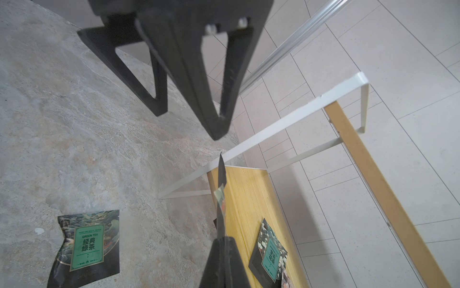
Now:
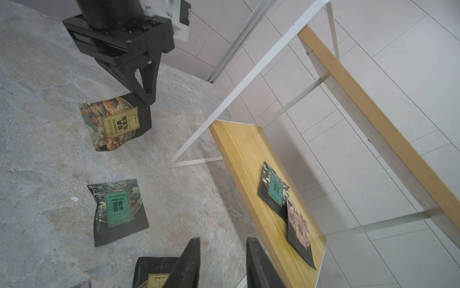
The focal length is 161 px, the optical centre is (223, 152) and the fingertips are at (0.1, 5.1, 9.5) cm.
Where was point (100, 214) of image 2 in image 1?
[64, 255]
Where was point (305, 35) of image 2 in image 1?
[332, 112]
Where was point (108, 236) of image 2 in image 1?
[66, 282]
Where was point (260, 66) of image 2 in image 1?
[283, 124]
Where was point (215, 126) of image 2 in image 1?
[215, 174]
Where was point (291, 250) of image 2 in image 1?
out of view
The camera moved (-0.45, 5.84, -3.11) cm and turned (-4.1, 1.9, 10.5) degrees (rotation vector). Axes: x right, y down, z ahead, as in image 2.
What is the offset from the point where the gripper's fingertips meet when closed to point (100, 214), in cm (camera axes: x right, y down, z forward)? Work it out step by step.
In image 1: (64, 255)
Lens distortion: small
Without the rotation = (64, 255) rotated by (4.1, -1.9, -10.5) degrees = (82, 269)
Shift in y = 269 - 214 = 55 px
Pixels from centre = 269 - 152 = 117 px
Depth = (focal length × move down - pixels from centre × move ahead) / shift = (161 × 5.84 - 117 × (-3.11)) / 55 = (940.24 - (-363.87)) / 55 = 1304.11 / 55 = 23.7 cm
Right of the camera ≈ -18.0 cm
Down from the camera ≈ 8.5 cm
Offset = (right, down, depth) - fingertips = (-18.0, 8.5, 23.7) - (0.1, 5.1, 9.5) = (-18.1, 3.4, 14.2) cm
Would closing now pinch that exact spot? no
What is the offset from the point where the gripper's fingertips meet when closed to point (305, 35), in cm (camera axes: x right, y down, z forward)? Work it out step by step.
In image 1: (332, 112)
Lens distortion: small, but non-square pixels can throw off triangulation
Depth by eye ≈ 18.6 cm
Right of the camera ≈ 9.5 cm
Down from the camera ≈ -12.6 cm
Offset = (right, down, depth) - fingertips = (9.5, -12.6, 18.6) - (0.1, 5.1, 9.5) = (9.4, -17.7, 9.1) cm
Would closing now pinch that exact spot? no
